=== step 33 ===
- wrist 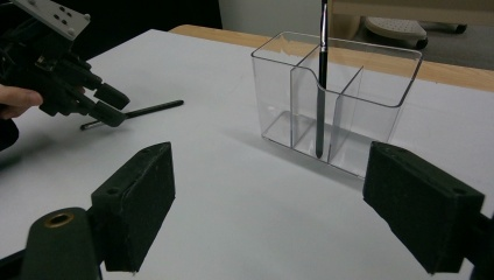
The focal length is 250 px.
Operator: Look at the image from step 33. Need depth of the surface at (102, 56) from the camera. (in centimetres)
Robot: Around 54.0 cm
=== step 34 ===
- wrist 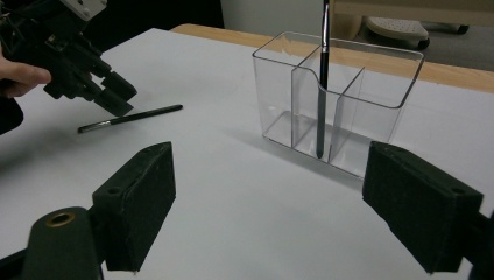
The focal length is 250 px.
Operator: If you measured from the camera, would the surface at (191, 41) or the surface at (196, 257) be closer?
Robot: The surface at (196, 257)
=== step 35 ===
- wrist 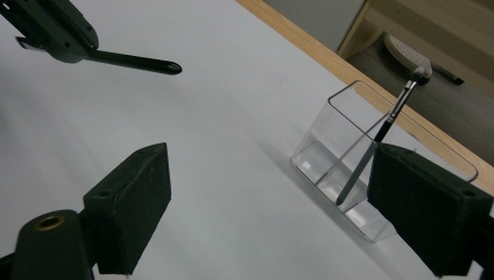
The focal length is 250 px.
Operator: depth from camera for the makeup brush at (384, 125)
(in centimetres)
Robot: Around 23.7 cm
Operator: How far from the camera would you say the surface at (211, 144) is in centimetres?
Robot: Around 29.1 cm
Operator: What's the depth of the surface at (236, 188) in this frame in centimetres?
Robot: Around 26.6 cm
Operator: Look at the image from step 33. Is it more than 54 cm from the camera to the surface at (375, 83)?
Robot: No
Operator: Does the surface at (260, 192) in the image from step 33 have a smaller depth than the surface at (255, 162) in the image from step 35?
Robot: Yes
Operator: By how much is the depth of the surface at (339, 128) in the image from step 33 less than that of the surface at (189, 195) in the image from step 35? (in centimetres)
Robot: 3.6 cm
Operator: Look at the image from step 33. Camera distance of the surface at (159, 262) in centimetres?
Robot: Around 20.3 cm
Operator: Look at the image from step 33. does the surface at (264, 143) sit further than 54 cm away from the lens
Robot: No
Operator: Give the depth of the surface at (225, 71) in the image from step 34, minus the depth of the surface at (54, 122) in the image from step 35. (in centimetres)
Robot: 15.5 cm
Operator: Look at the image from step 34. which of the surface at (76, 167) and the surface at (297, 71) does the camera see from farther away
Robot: The surface at (76, 167)
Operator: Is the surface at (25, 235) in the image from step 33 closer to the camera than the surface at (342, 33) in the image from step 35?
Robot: Yes
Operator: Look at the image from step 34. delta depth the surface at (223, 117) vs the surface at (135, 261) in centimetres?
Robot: Around 26.4 cm
